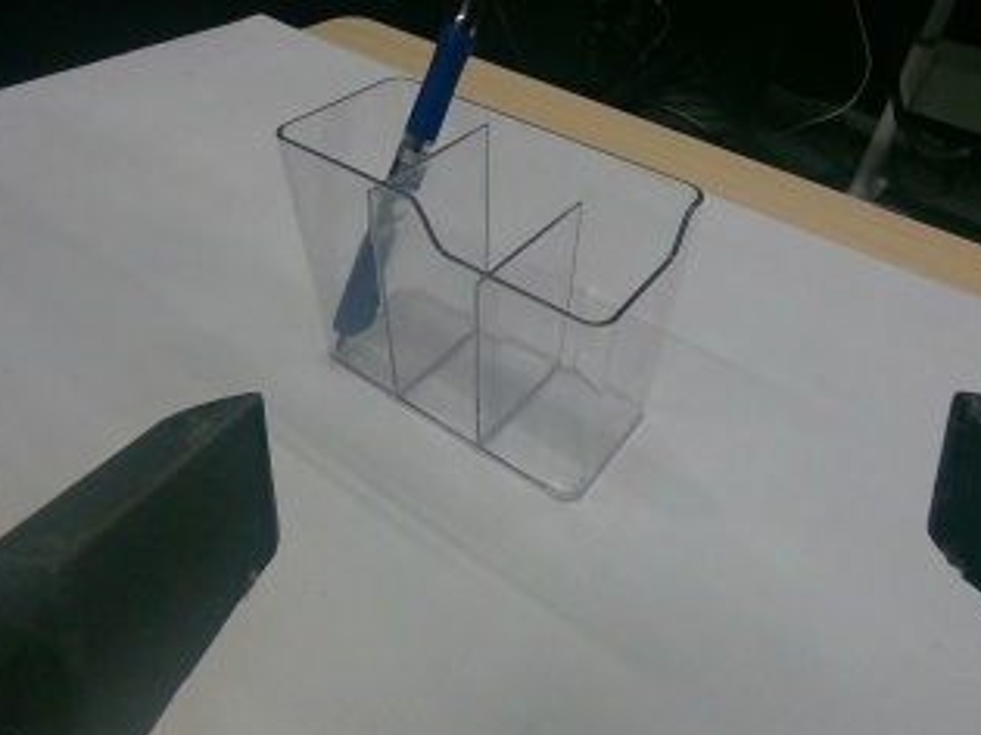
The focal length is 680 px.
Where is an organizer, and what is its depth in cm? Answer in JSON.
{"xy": [421, 238], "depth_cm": 19.9}
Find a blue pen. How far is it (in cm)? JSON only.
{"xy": [356, 309], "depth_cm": 24.7}
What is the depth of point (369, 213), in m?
0.207
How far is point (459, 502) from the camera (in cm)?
24.3
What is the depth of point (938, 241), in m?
0.420
